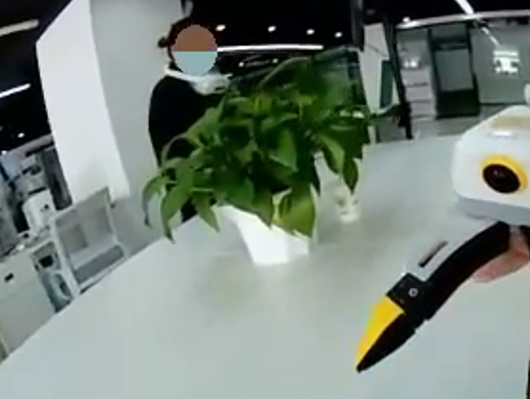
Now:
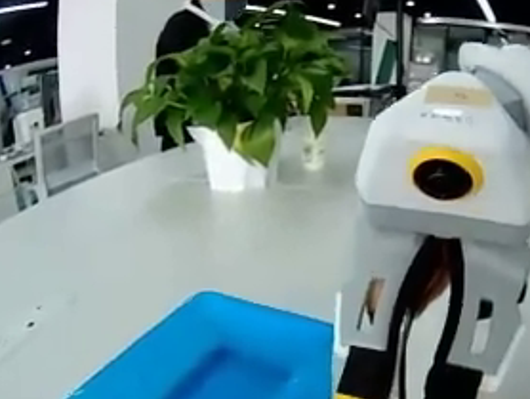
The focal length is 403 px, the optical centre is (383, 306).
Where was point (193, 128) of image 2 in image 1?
[221, 207]
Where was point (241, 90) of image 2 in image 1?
[266, 162]
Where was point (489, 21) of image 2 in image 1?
[467, 14]
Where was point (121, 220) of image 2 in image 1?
[171, 315]
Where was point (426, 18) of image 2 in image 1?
[405, 23]
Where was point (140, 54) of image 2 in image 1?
[134, 119]
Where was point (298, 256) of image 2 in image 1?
hidden
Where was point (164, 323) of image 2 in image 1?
out of view
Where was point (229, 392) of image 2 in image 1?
out of view
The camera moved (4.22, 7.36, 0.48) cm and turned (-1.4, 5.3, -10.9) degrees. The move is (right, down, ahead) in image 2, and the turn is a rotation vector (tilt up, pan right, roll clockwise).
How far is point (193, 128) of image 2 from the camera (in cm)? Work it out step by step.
Match in image 1: (221, 207)
Lens distortion: too large to triangulate
Depth by eye ≈ 60.6 cm
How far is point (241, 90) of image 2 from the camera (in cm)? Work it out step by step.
Match in image 1: (266, 162)
Lens distortion: too large to triangulate
Depth by eye ≈ 52.3 cm
